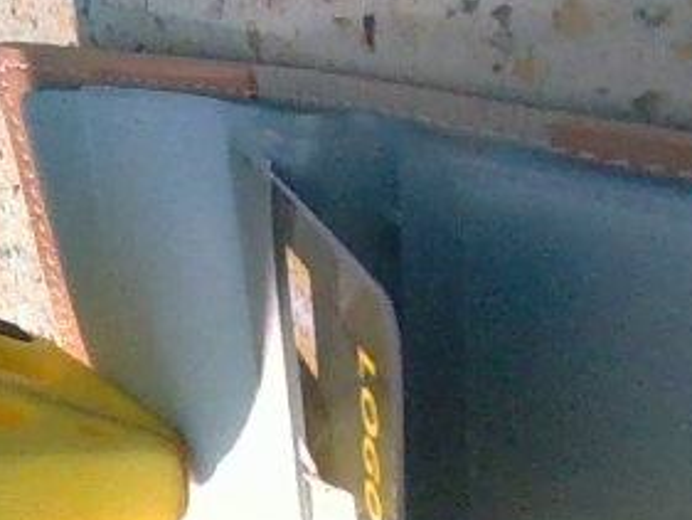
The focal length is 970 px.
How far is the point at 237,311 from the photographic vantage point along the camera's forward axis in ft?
0.412

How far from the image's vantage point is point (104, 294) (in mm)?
151

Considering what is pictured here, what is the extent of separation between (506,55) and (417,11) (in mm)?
12

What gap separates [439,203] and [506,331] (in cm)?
1.4

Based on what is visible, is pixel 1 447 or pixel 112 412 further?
pixel 112 412

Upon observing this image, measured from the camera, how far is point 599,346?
3.33 inches

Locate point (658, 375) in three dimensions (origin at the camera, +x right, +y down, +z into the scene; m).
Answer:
(0.027, 0.010, 0.081)

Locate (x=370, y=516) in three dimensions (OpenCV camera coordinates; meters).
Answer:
(0.002, 0.025, 0.093)

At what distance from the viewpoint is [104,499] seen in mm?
133

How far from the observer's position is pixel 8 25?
0.548ft

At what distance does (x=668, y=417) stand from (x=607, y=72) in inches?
1.18

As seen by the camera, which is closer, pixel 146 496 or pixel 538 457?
pixel 538 457

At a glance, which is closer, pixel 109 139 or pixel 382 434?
pixel 382 434

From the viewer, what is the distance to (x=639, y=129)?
0.264 ft

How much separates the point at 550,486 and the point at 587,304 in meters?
0.021

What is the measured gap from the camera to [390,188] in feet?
0.321

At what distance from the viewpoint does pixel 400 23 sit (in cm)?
9.9

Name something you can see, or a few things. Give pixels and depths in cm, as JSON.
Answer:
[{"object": "credit card", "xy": [341, 439], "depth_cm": 10.0}]
